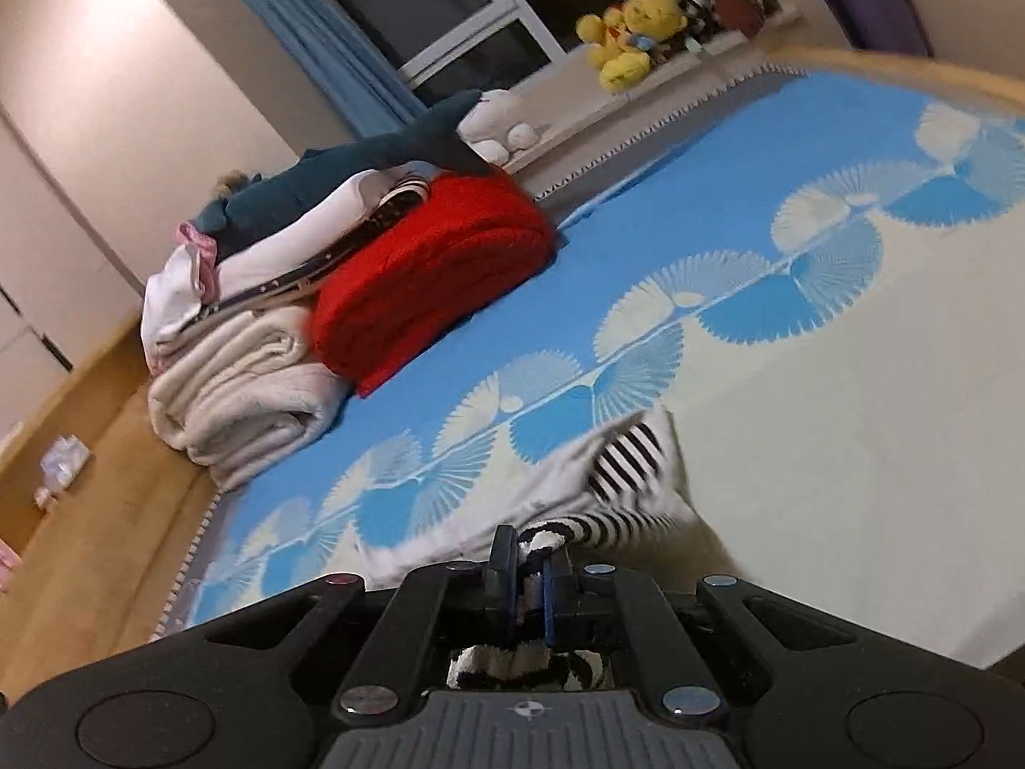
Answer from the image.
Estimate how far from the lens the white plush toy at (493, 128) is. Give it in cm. ~143.0 cm
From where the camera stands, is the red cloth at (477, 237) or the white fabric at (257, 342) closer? The red cloth
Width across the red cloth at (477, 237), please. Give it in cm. ~25.0 cm
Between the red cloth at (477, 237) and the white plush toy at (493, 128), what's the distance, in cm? ~60.8 cm
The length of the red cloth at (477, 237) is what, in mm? ~574 mm
